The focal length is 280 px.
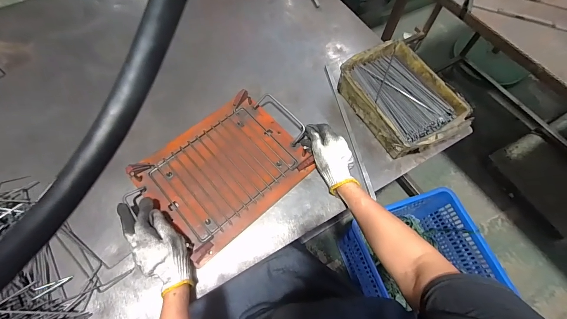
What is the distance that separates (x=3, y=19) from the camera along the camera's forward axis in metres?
0.760

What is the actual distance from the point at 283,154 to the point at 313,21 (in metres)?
0.440

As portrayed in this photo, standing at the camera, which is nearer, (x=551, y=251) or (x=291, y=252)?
(x=291, y=252)

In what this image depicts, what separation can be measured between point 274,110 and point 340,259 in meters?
0.790

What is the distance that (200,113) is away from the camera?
657 mm

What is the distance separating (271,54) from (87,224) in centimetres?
56.0

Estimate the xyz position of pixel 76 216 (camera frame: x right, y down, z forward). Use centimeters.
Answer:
(-39.6, 10.8, 54.0)

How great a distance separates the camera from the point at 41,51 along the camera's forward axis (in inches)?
27.53

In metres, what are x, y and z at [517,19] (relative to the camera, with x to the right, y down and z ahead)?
(0.546, -0.326, 0.658)

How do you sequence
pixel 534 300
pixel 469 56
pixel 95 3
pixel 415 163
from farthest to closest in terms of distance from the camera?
1. pixel 469 56
2. pixel 534 300
3. pixel 95 3
4. pixel 415 163

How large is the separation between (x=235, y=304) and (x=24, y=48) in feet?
2.819

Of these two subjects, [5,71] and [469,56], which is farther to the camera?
[469,56]

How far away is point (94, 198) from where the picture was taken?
1.816 ft

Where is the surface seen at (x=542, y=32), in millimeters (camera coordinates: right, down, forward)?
(604, -295, 659)

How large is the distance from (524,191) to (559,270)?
0.336 metres

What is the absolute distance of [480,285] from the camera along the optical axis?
1.024 feet

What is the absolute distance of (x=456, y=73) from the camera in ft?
5.209

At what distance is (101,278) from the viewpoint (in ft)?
1.632

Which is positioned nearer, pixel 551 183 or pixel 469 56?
pixel 551 183

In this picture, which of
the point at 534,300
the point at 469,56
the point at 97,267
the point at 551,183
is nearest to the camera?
the point at 97,267

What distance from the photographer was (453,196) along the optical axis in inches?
38.94

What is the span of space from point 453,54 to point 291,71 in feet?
4.882

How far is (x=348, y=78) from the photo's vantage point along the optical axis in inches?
24.36
